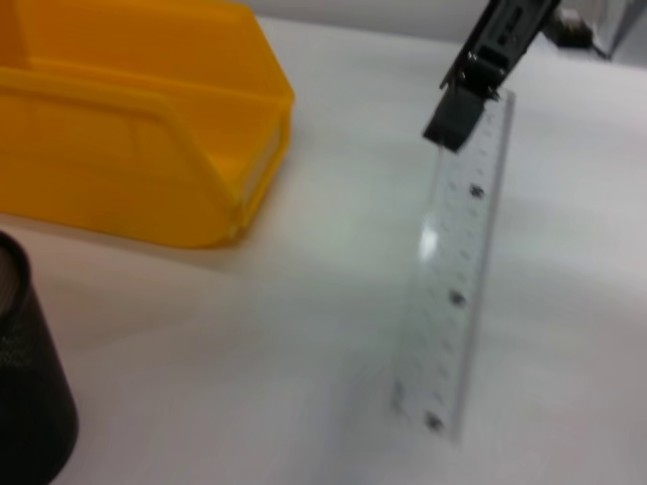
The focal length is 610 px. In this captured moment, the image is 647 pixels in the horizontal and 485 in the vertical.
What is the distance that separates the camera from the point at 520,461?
311mm

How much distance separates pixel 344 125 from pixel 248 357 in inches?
10.70

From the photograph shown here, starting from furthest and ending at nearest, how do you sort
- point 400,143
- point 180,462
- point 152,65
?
point 400,143 → point 152,65 → point 180,462

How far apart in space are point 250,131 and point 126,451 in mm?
253

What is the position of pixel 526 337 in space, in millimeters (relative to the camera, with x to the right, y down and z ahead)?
(126, 56, 374)

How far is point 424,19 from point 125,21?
403 millimetres

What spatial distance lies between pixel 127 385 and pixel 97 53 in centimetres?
25.9

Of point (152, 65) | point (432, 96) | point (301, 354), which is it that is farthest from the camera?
point (432, 96)

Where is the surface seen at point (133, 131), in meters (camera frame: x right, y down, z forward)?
(-0.102, -0.063, 0.345)

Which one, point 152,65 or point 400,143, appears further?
point 400,143

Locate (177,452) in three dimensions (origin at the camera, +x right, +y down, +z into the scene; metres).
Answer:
(-0.068, 0.101, 0.303)

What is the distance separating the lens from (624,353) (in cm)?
37.0

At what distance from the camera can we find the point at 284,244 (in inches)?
16.74

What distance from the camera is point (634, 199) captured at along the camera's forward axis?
491 mm

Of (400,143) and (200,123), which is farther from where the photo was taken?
(400,143)

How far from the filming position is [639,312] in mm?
396

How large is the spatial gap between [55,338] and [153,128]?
0.131 m

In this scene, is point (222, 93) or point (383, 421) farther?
point (222, 93)

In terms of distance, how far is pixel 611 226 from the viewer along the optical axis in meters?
0.462

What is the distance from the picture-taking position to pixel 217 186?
0.357 metres

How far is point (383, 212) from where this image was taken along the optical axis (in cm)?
45.9

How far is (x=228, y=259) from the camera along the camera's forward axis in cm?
41.0

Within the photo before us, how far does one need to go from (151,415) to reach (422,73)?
459mm
